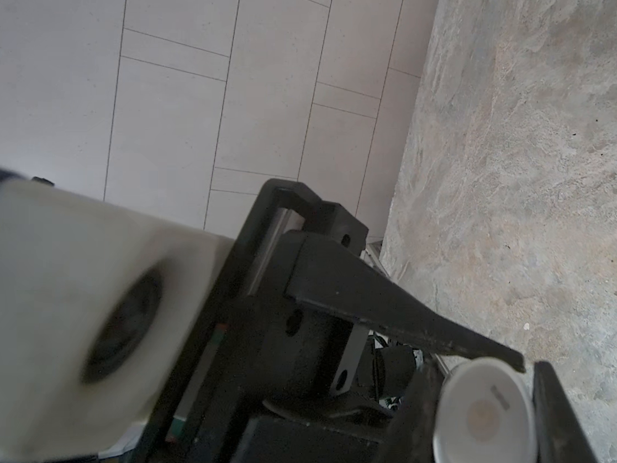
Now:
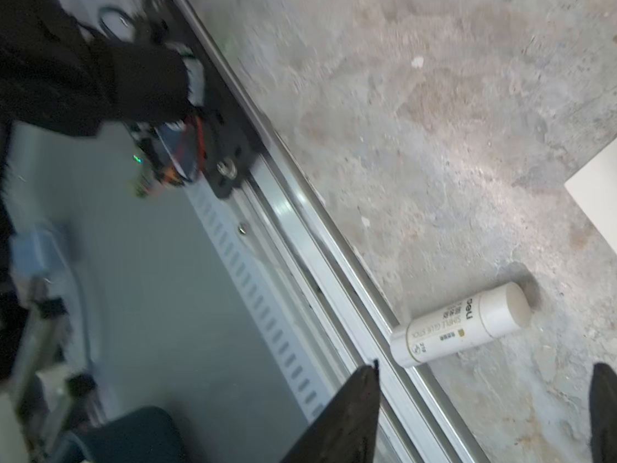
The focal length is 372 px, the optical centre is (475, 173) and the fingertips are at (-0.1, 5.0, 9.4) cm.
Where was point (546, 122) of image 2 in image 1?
[598, 350]
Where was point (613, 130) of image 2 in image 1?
out of view
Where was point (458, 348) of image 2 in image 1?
out of view
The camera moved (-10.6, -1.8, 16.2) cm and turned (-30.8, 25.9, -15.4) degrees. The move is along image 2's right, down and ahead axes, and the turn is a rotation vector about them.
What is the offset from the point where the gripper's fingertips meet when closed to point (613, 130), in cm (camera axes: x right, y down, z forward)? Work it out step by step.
Same point in image 1: out of view, so can't triangulate
Depth by eye ~ 18.4 cm
Right of the camera = (x - centre x) * depth / focal length = (613 - 475) * 18.4 / 372 = 6.8 cm
Down from the camera = (y - centre y) * depth / focal length = (130 - 173) * 18.4 / 372 = -2.1 cm
Offset = (right, down, depth) - fingertips = (6.8, -2.1, 18.4) - (-0.1, 5.0, 9.4) = (6.9, -7.1, 9.0) cm
Between the fingers? no
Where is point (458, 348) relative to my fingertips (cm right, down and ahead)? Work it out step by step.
Same point in image 1: out of view, so can't triangulate
Depth by eye ~ 21.5 cm
Right of the camera ~ -0.9 cm
Down from the camera ~ 9.4 cm
Offset = (right, down, depth) - fingertips = (-0.9, 9.4, 21.5) - (-0.1, 5.0, 9.4) = (-0.8, 4.4, 12.1) cm
Between the fingers? no
